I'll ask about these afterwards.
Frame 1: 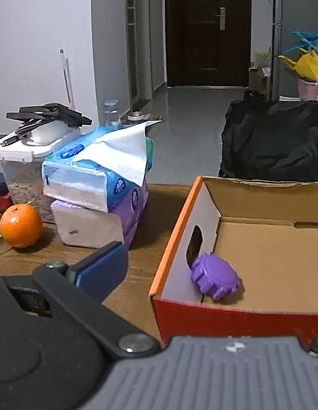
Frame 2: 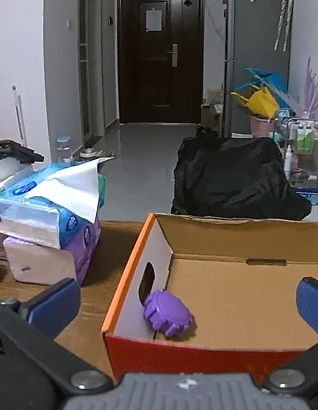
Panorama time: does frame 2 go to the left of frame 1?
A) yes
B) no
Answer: B
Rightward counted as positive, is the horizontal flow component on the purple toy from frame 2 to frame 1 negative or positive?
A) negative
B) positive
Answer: B
